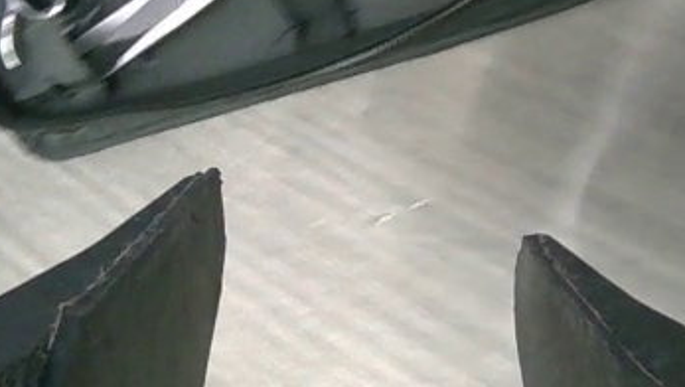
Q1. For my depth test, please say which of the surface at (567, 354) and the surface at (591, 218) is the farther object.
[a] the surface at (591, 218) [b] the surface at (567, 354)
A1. a

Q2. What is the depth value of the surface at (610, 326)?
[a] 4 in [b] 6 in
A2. a

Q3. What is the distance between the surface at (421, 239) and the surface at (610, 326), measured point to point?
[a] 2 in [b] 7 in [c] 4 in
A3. c

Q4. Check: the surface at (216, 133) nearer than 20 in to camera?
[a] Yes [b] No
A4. a

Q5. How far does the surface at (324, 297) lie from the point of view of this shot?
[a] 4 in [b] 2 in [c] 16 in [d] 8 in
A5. d

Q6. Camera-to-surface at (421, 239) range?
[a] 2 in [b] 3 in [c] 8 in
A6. c

